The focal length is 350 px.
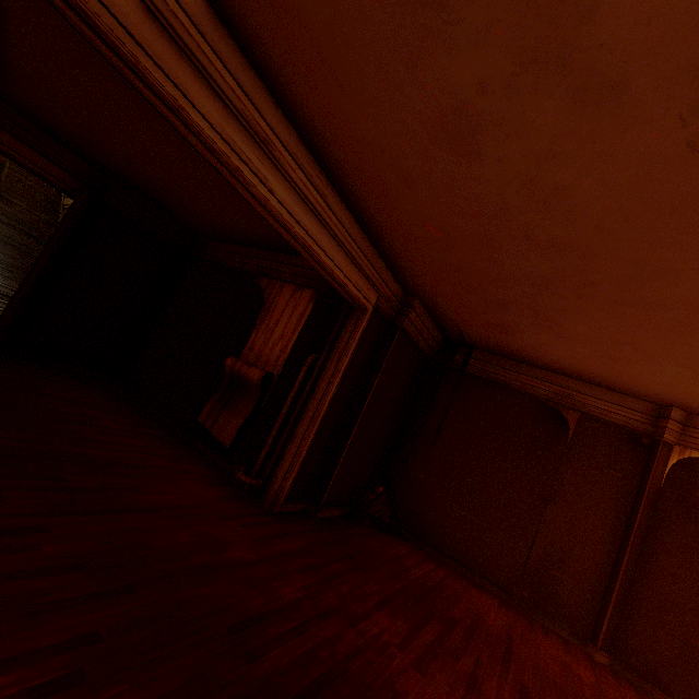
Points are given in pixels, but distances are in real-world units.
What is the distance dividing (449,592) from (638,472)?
3538 mm

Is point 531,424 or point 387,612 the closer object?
point 387,612

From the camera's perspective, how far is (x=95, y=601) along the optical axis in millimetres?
2168

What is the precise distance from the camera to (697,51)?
1.58 m

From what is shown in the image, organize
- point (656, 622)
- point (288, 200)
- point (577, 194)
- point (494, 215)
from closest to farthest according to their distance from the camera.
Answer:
point (577, 194), point (494, 215), point (288, 200), point (656, 622)

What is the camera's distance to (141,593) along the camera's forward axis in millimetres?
2389

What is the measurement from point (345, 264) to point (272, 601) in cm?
362

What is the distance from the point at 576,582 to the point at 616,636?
0.72m

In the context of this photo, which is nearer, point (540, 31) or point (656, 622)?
point (540, 31)

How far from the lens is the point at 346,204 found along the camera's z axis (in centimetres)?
410

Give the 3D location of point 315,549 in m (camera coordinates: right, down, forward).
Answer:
(-0.42, 2.44, 4.25)

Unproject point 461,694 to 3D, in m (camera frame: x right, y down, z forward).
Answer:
(0.93, 2.85, 2.89)

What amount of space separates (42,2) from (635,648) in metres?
10.0

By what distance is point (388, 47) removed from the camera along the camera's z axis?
217 cm

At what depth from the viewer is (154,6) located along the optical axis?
2199 mm

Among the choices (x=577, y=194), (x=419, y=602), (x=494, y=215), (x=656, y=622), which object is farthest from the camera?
(x=656, y=622)

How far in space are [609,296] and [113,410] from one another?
7.23 m

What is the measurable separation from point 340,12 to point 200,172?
3592mm

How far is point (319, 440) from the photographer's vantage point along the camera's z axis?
17.3 ft

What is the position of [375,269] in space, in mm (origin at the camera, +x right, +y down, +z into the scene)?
(364, -1138, 4953)

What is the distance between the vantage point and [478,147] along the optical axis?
257 centimetres

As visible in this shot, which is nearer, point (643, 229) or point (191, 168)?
point (643, 229)

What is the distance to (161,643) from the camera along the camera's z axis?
2.09m
